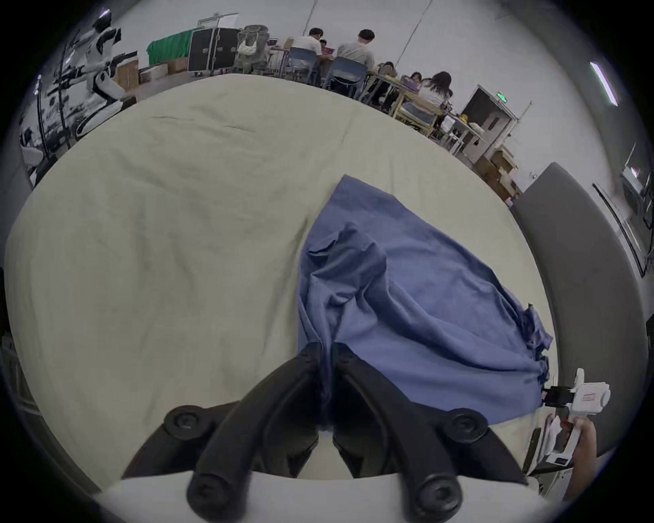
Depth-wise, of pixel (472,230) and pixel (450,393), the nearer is pixel (450,393).
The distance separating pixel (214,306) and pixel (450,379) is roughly 23.8cm.
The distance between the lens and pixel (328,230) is 23.0cm.
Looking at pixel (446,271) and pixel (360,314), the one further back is pixel (446,271).
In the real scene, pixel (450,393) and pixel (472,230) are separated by 41.1cm, point to point.
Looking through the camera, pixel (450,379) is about 14.6cm away.
